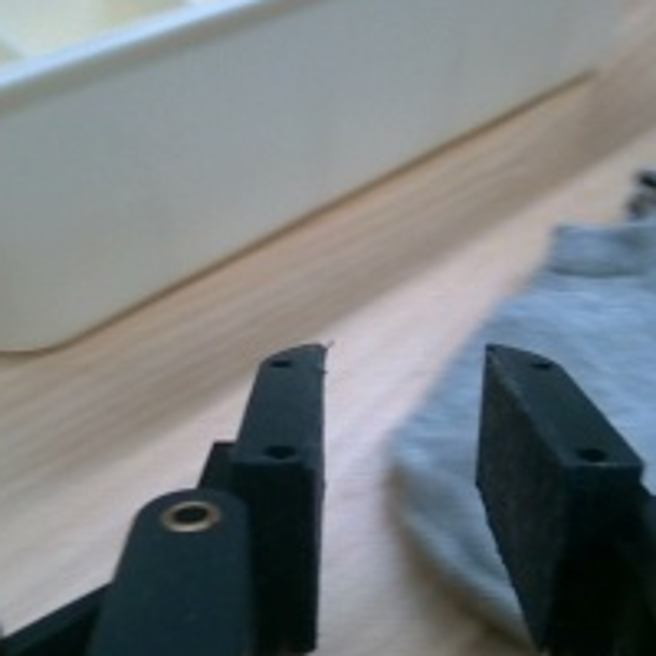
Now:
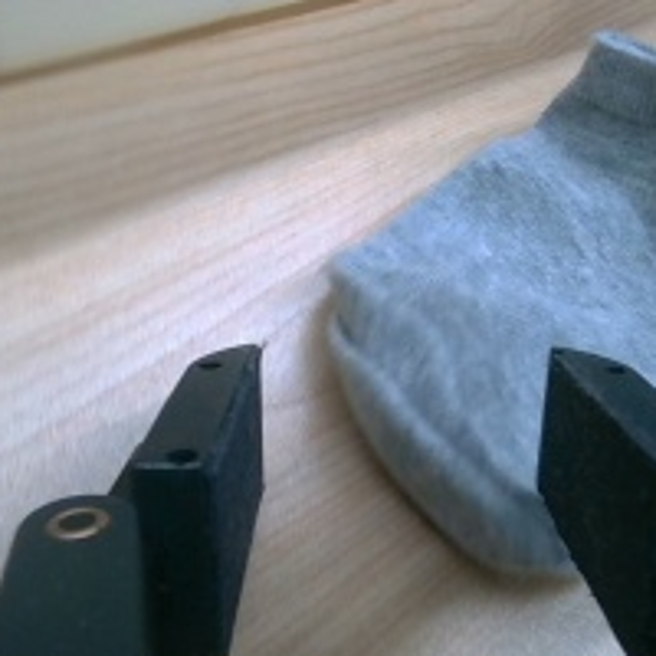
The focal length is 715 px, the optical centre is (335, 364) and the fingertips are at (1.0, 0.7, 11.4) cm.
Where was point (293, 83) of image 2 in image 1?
[374, 243]
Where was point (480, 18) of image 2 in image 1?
[507, 158]
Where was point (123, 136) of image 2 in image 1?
[260, 308]
